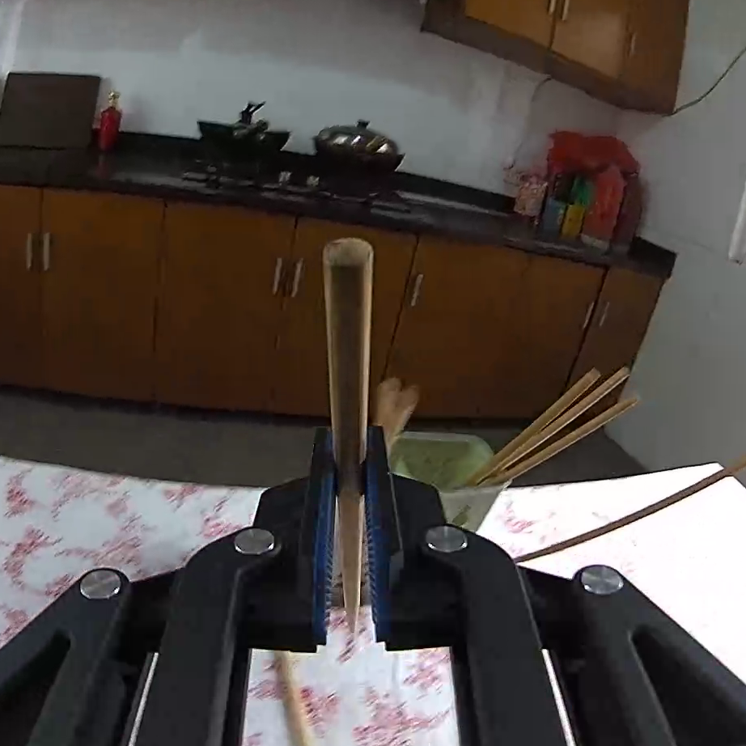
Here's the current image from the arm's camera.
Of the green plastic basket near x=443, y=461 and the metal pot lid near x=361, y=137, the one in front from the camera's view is the green plastic basket.
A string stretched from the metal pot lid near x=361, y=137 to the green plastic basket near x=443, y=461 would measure 136.0 cm.
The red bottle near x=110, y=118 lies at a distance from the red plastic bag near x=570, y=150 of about 188.8 cm.
